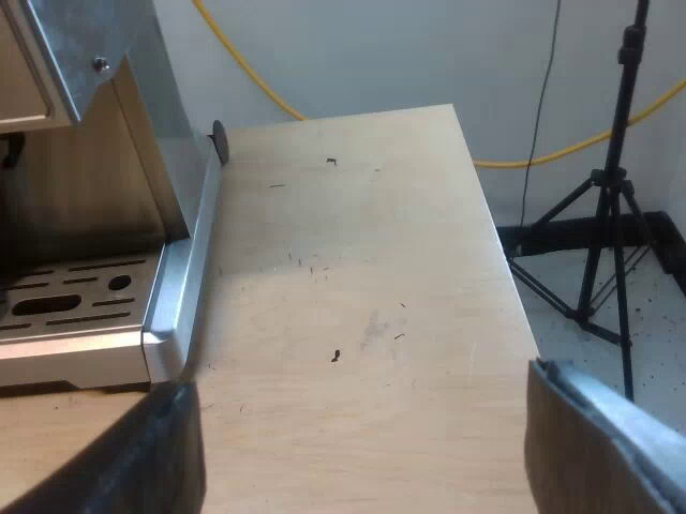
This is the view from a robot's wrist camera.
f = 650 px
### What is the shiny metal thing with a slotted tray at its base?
It looks like a stainless steel espresso machine with a drip tray.

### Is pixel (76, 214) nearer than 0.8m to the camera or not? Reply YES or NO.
YES

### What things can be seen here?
A metal coffee machine, a wooden table, a black tripod stand, a yellow cable, a thin dark cable and two gripper fingers.

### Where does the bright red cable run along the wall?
The bright cable by the wall is yellow, not red, and it runs behind the table and past the stand on the right.

